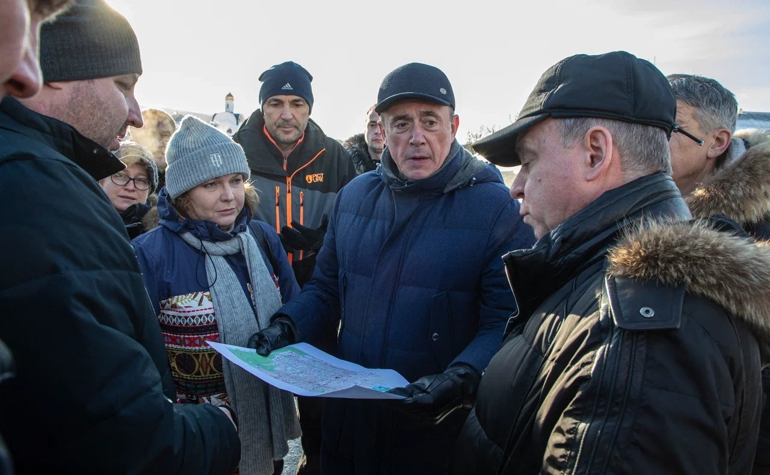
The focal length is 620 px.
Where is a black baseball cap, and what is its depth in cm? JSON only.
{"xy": [588, 99], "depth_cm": 84.4}
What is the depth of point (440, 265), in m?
1.208
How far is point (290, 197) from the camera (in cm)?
205.5
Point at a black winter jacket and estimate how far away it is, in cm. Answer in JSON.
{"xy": [294, 173], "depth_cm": 207.9}
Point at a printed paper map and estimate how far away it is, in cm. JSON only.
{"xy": [314, 372], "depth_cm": 112.2}
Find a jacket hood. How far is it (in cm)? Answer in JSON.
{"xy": [445, 175], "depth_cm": 126.7}
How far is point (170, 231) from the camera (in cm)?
137.6
